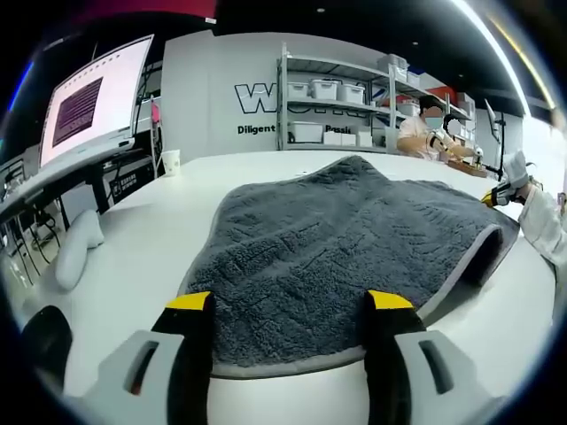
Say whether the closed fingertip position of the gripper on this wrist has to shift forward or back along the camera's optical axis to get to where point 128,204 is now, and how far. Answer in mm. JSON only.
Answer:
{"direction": "forward", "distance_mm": 186}

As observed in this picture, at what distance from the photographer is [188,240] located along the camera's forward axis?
0.19 m

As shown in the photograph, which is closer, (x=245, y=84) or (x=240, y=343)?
(x=240, y=343)

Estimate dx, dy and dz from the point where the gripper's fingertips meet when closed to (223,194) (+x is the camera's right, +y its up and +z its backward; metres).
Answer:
(-0.114, 0.084, -0.208)

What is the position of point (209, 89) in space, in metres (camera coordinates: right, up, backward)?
(-1.074, 1.699, -2.028)

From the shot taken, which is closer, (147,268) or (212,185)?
(147,268)

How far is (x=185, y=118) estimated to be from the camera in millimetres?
2064

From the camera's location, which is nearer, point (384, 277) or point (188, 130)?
point (384, 277)

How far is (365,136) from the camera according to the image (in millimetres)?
2384

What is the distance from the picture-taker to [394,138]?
1.45 m

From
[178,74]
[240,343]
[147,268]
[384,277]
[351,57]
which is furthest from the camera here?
[351,57]

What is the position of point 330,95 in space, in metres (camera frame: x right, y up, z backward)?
(0.513, 1.376, -1.847)

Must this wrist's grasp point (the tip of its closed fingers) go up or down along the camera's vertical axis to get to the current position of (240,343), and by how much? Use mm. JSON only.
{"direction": "down", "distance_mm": 25}

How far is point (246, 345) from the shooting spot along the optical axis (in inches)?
3.35

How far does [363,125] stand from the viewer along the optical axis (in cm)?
267.3

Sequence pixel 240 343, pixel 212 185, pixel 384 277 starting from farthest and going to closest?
pixel 212 185 > pixel 384 277 > pixel 240 343

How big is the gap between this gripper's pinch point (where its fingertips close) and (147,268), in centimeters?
13.5

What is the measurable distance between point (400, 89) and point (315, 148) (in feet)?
6.68

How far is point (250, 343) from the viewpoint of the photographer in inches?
3.41

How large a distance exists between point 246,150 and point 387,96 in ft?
8.38

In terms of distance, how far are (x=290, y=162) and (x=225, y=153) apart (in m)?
2.13

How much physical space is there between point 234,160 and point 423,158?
1.36 metres

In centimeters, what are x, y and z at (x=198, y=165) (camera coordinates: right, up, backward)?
(-37.0, 19.9, -70.9)

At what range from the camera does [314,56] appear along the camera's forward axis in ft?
6.81

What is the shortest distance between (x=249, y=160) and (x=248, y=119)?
2.04 m

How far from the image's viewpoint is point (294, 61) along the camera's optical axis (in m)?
1.73

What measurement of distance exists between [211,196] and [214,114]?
8.056 ft
